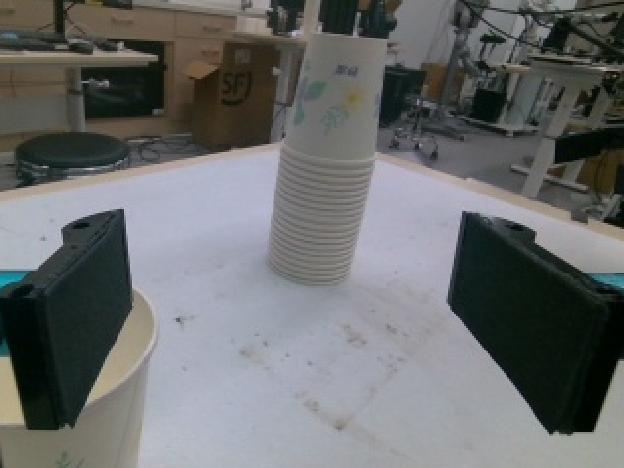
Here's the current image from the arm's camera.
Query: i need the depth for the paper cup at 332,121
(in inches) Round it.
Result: 11 in
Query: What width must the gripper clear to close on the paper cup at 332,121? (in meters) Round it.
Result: 0.06 m
